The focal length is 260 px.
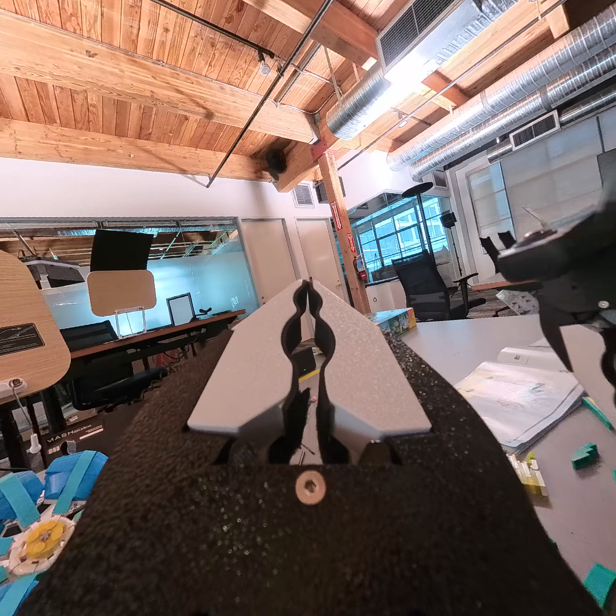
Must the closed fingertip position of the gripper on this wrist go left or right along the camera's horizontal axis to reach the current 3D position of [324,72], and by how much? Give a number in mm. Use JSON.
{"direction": "right", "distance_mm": 207}

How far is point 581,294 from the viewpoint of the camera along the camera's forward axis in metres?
0.211

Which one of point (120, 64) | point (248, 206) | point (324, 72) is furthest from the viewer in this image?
point (248, 206)

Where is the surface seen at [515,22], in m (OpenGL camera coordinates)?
(2.533, 3.490, -3.161)

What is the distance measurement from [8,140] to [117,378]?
9.458ft

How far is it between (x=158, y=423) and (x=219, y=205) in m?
4.674

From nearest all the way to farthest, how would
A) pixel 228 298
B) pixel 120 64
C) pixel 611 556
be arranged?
pixel 611 556, pixel 120 64, pixel 228 298

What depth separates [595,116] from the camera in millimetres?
4848

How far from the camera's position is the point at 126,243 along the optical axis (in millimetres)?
1369

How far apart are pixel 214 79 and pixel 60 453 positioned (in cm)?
377.8

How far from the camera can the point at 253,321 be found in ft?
0.329

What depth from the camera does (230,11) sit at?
227.5cm

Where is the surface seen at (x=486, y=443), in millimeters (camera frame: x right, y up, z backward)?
(42, -32, -61)

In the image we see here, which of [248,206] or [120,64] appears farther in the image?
[248,206]

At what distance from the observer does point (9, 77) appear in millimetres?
2358

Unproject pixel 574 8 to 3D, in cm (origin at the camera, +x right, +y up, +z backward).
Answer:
(330.7, 370.9, -320.4)

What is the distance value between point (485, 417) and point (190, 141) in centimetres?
472.5

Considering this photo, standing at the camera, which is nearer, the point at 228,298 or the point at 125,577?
the point at 125,577

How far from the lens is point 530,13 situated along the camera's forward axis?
3.090 meters

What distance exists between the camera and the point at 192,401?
0.070 metres

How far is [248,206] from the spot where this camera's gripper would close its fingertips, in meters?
4.822

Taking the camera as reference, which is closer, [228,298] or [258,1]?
[258,1]

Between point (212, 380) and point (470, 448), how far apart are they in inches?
2.69

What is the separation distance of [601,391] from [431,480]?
0.261 m

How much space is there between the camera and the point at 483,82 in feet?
13.625

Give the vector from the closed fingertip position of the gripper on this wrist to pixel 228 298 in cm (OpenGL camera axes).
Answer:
(-129.8, 13.5, -408.7)

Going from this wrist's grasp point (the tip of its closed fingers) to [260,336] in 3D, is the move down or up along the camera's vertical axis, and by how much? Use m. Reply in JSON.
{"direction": "down", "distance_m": 0.025}
